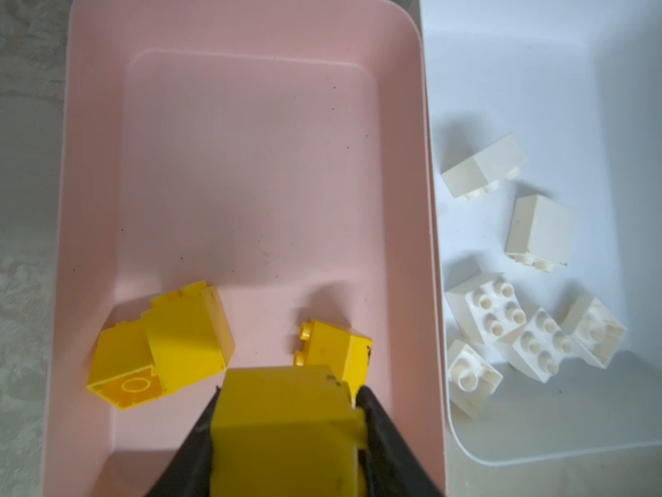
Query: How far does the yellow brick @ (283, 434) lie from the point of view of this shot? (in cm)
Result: 7.1 centimeters
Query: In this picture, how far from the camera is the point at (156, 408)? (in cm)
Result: 15.1 centimeters
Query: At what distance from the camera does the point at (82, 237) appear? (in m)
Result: 0.123 meters
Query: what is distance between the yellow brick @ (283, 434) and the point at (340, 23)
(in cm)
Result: 19.8 centimeters
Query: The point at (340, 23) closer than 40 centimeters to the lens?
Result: yes
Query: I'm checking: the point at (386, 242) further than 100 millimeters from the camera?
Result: yes
